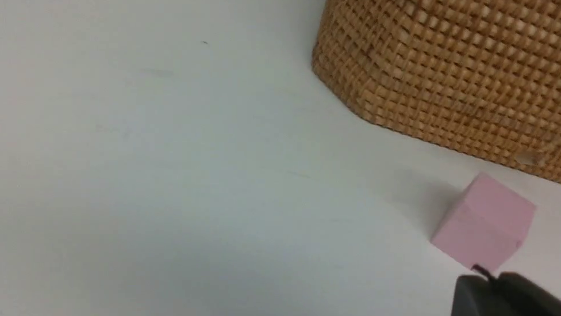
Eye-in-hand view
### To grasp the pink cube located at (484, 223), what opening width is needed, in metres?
0.036 m

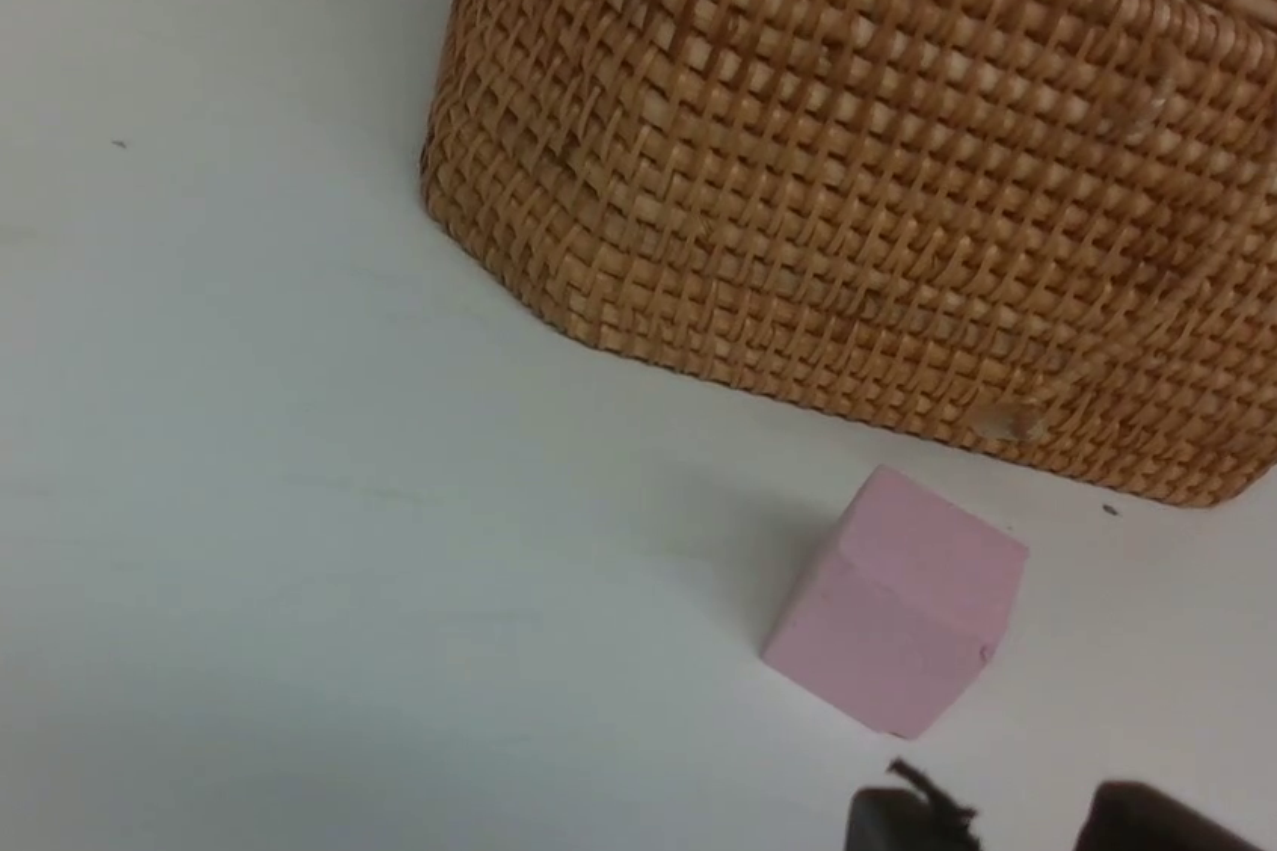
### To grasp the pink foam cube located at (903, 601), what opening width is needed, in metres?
0.036 m

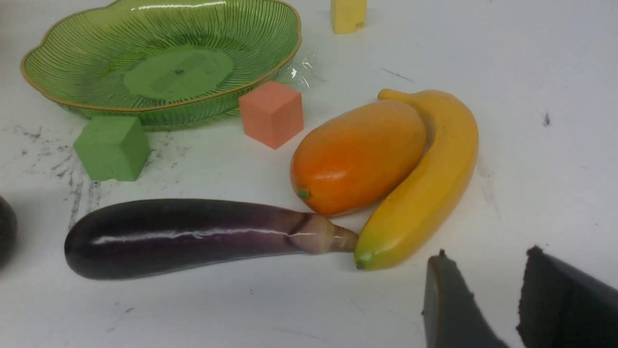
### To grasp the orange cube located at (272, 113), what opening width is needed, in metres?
0.054 m

